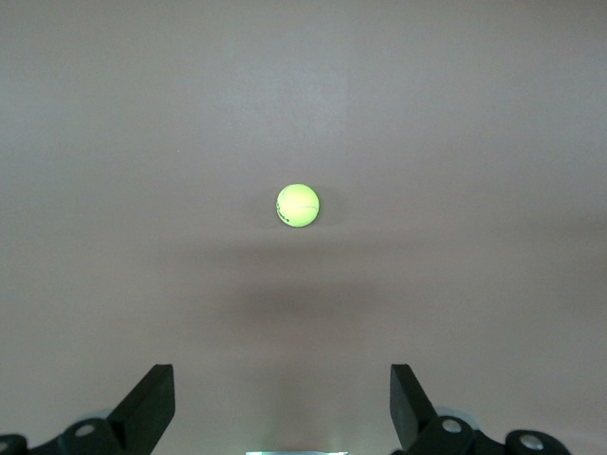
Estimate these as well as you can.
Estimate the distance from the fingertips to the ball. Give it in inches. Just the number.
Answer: 15.3
